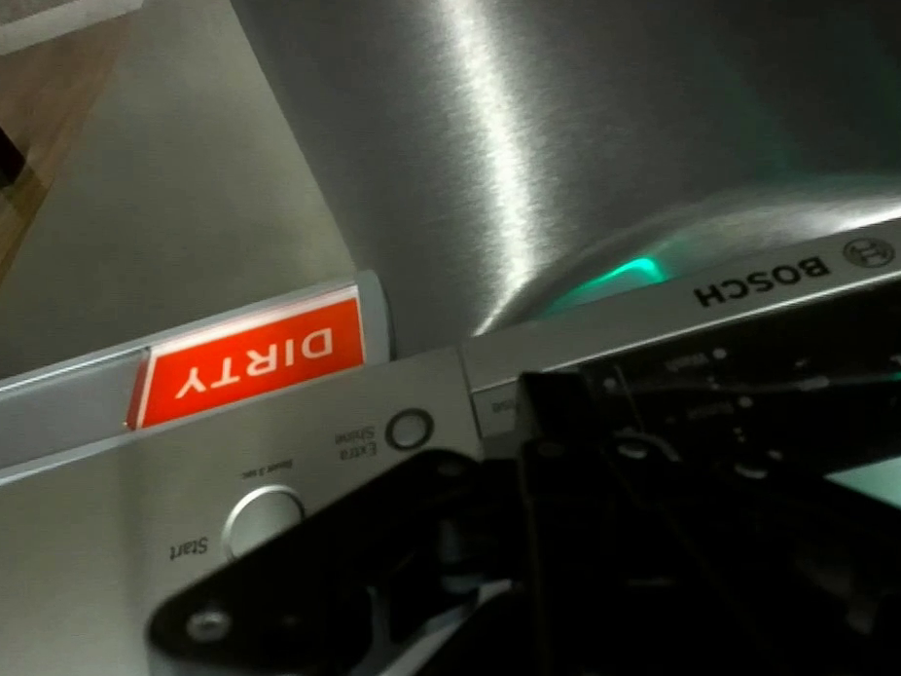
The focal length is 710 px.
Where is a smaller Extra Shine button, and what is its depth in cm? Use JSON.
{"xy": [409, 430], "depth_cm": 19.0}
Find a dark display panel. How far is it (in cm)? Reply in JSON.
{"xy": [851, 374], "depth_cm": 16.9}
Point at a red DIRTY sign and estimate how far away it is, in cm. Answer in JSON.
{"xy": [253, 362], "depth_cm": 23.7}
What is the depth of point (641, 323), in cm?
19.2
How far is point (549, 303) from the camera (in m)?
0.231
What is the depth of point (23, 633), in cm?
18.4
